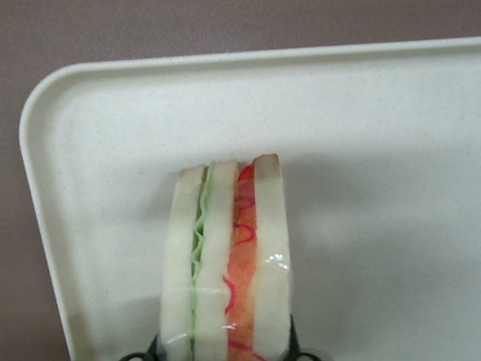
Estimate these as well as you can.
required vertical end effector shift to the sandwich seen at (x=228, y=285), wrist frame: up by 1.5 inches
